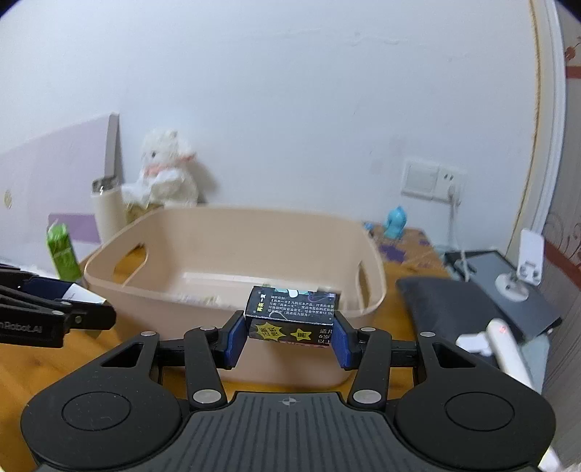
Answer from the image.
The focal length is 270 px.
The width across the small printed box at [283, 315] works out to 0.028 meters.
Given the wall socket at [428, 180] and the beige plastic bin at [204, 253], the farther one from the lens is the wall socket.
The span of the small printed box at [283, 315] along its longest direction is 0.044 meters.
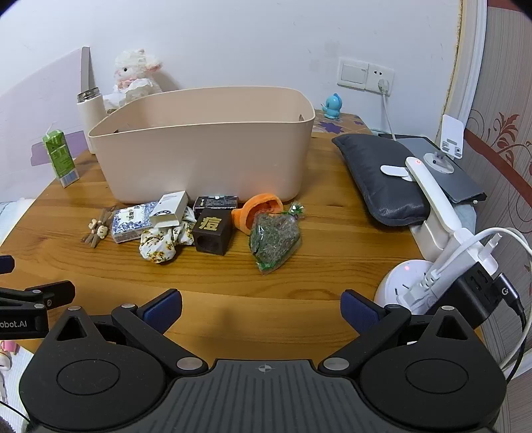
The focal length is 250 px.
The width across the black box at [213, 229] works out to 0.043 meters.
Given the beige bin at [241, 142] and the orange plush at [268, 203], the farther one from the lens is the orange plush.
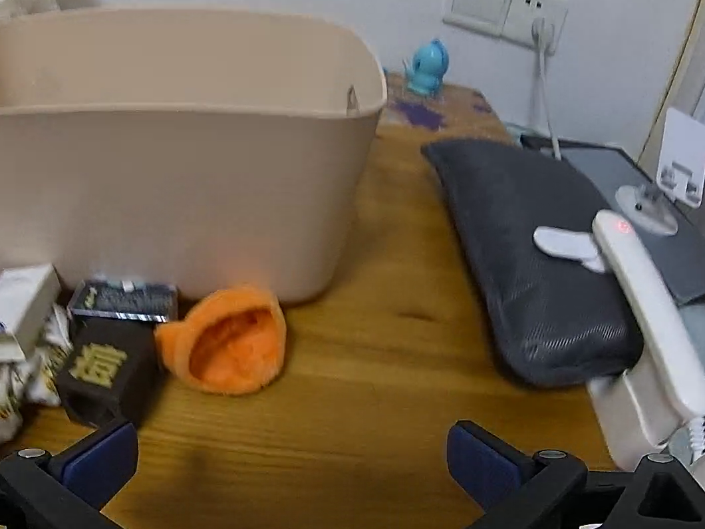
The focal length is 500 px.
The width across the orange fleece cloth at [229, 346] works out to 0.058 meters.
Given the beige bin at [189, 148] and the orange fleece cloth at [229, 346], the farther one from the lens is the orange fleece cloth.
